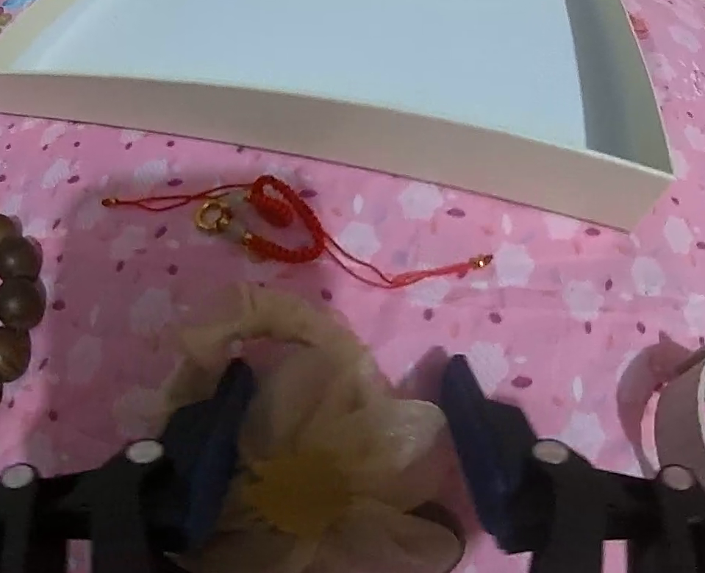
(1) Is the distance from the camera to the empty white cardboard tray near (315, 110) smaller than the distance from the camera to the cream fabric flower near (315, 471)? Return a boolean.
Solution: false
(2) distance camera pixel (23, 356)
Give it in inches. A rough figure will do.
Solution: Its depth is about 5 inches.
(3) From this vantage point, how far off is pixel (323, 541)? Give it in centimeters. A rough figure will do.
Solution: Somewhere near 10 centimeters.
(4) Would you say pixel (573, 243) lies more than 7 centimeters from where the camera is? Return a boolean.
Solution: true
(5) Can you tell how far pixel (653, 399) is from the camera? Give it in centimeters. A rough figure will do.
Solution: Estimated at 12 centimeters.
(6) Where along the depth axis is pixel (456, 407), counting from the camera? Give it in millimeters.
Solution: Its depth is about 103 millimeters.
